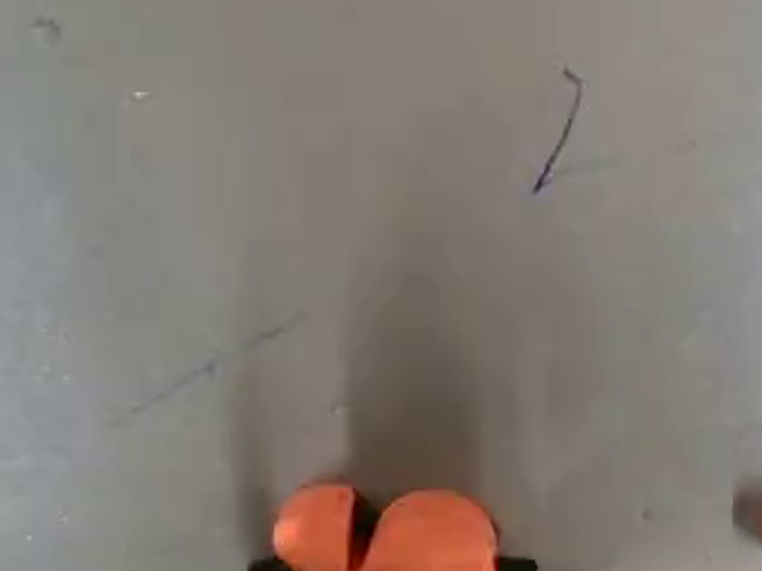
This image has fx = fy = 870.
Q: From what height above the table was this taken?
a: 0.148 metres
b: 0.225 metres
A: a
